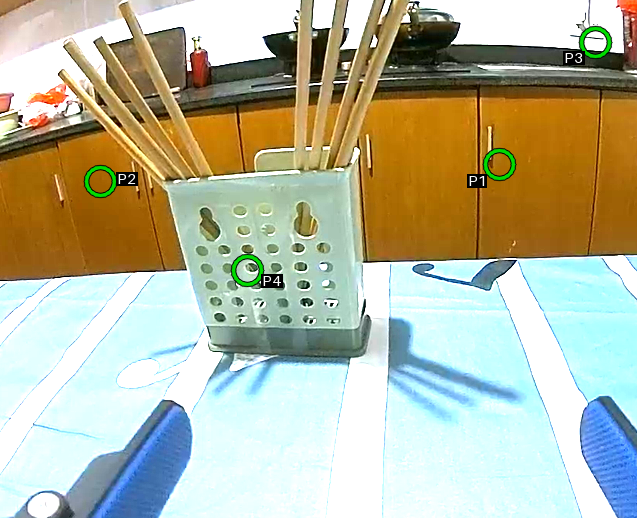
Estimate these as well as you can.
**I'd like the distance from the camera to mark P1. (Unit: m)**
1.417 m

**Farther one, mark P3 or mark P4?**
Mark P3

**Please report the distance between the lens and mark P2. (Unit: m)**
1.617 m

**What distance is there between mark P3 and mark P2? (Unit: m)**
2.109 m

